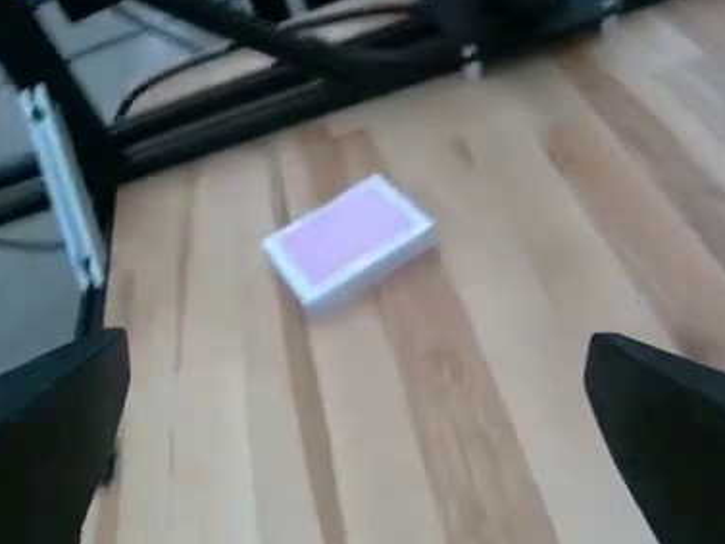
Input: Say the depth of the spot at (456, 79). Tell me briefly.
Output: Around 49.7 centimetres.
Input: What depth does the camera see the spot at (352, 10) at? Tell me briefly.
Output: Depth: 58.8 centimetres.
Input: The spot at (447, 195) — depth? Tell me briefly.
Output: Around 42.0 centimetres.
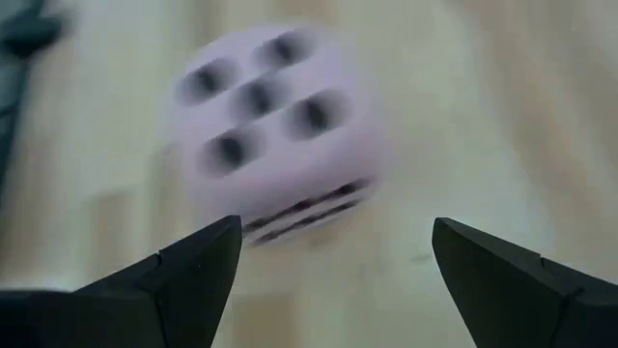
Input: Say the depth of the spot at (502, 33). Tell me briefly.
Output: Around 21.5 centimetres.
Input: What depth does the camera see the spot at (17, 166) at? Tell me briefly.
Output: Depth: 21.0 centimetres.
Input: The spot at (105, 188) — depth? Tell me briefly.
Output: Around 19.9 centimetres.
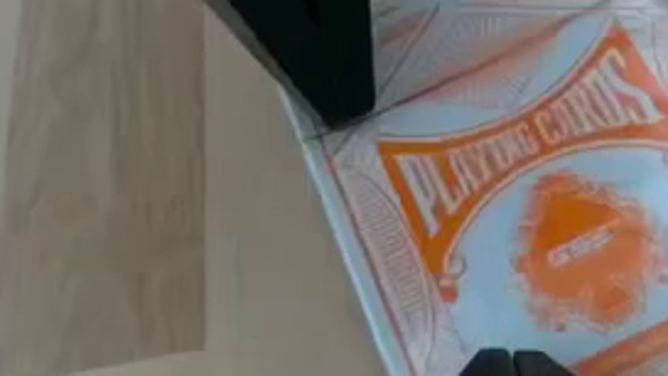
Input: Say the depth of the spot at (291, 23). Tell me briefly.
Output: Around 12.7 centimetres.
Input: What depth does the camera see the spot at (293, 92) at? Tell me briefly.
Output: Depth: 13.6 centimetres.
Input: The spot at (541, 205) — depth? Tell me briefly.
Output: Around 11.7 centimetres.
